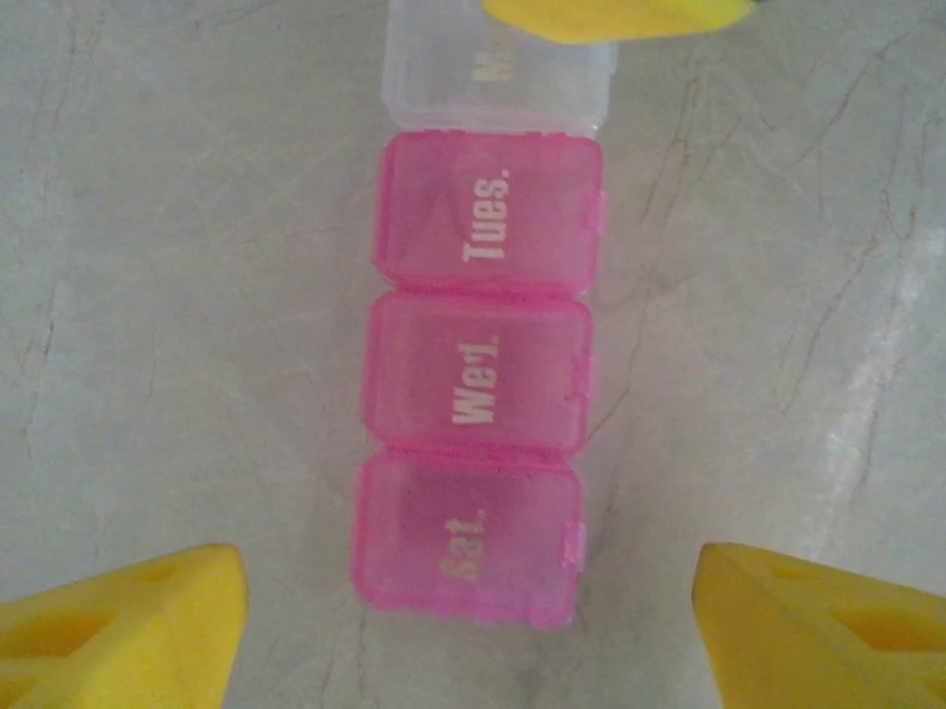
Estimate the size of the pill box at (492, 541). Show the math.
Actual span ~ 4.0 cm
Opposite edges: (355, 530), (582, 549)
Span in pixels = sqrt((582 - 355)**2 + (549 - 530)**2) = 228 px
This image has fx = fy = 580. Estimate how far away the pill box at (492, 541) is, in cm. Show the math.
Depth = focal length * actual span / span in pixels = 580 * 4.0 / 228 = 10.2 cm
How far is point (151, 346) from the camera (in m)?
0.131
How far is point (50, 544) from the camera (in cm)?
13.3
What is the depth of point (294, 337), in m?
0.128
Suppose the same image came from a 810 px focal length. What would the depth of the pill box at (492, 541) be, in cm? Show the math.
Depth = focal length * actual span / span in pixels = 810 * 4.0 / 228 = 14.2 cm
